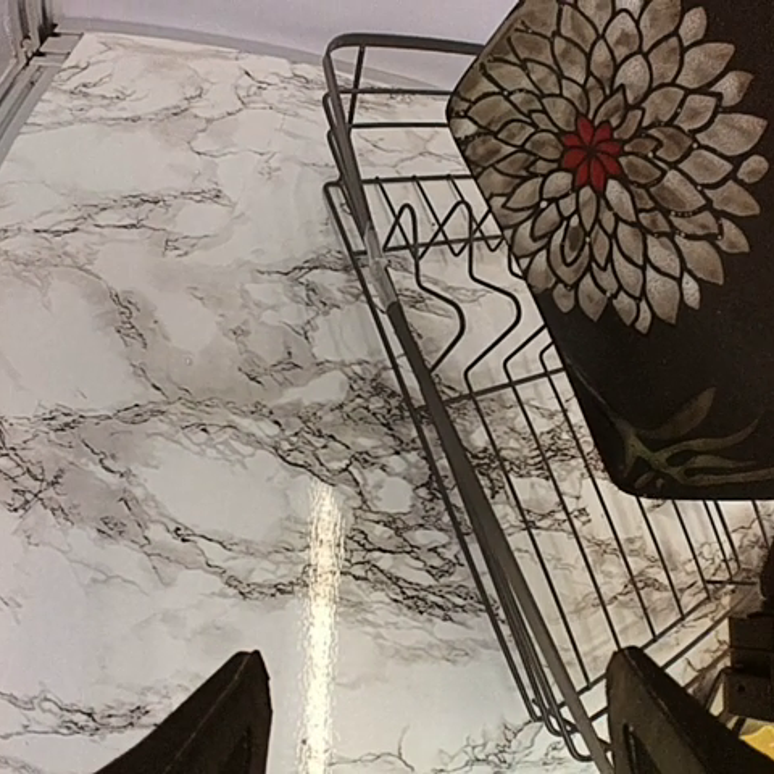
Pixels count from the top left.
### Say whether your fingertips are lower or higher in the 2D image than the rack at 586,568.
lower

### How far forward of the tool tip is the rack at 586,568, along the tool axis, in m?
0.198 m

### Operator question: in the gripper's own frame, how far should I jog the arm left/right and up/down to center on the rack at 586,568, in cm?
right: 9.8 cm / down: 15.0 cm

